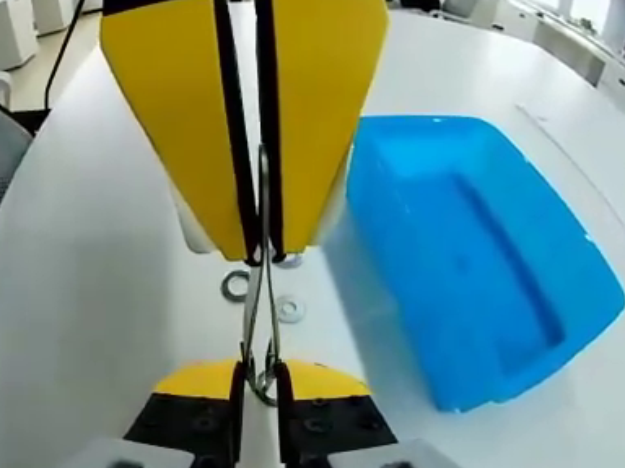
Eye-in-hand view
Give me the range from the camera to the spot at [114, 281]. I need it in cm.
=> It's about 16.0cm away.
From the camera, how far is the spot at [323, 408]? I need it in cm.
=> Somewhere near 8.0cm.
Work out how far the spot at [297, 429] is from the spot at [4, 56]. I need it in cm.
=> It comes to 359.7cm.
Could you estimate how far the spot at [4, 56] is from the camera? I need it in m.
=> It's about 1.814m away.
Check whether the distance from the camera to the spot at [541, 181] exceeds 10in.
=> No
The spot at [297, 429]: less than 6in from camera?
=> Yes
